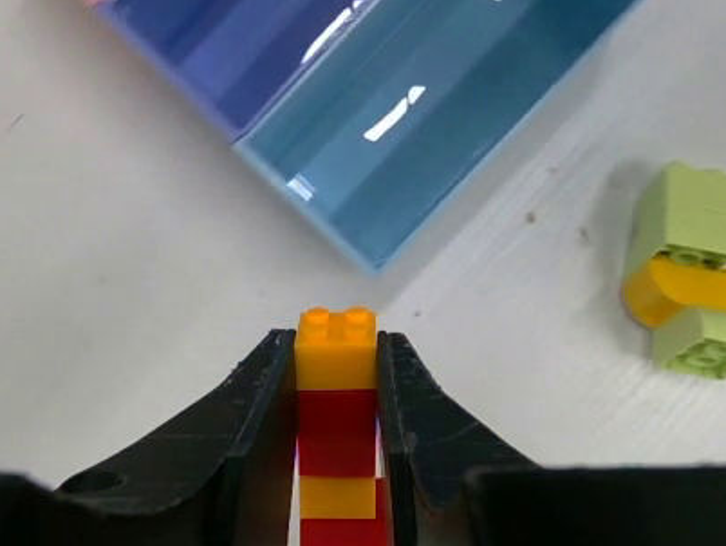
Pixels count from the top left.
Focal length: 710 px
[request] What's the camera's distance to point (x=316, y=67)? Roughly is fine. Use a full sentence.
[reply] The camera sees point (x=316, y=67) at a depth of 27 centimeters.
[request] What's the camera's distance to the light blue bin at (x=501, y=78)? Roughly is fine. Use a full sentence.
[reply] The camera sees the light blue bin at (x=501, y=78) at a depth of 33 centimeters.
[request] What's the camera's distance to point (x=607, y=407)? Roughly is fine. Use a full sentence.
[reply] The camera sees point (x=607, y=407) at a depth of 34 centimeters.
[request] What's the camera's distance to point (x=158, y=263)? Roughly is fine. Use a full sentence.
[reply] The camera sees point (x=158, y=263) at a depth of 34 centimeters.
